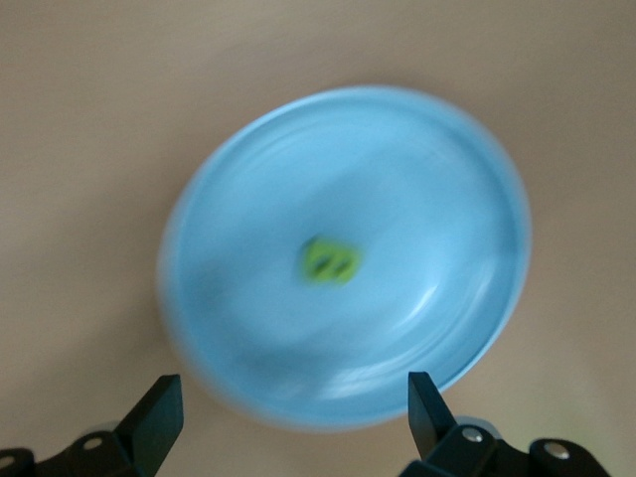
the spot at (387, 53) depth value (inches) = 7.7
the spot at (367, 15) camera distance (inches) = 7.4
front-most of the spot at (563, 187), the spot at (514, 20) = spot at (514, 20)
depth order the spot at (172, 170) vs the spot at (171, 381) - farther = spot at (172, 170)
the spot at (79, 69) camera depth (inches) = 7.0
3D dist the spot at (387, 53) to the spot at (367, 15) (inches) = 0.8
